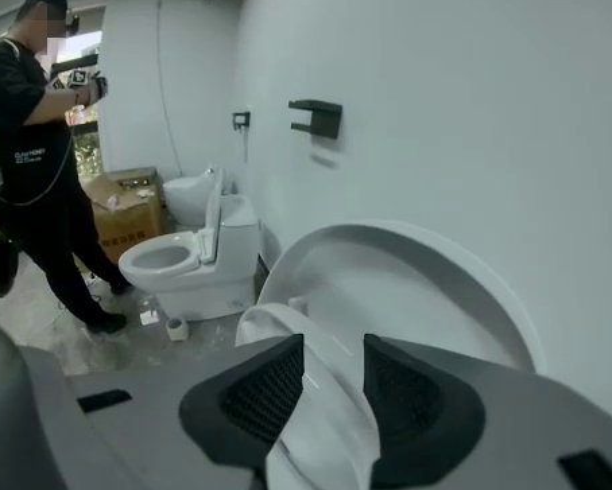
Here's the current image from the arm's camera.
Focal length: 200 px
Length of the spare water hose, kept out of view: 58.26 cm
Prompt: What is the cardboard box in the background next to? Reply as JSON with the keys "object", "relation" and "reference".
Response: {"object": "cardboard box", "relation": "next to", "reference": "white bowl-shaped fixture"}

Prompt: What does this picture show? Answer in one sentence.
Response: A gripper with two dark pads is close to a white toilet by a wall, with another open toilet and a person in dark clothes further back in the room.

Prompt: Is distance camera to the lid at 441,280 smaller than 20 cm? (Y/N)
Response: Y

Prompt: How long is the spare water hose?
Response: 58.26 cm

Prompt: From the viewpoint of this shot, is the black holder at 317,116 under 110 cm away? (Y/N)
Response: Y

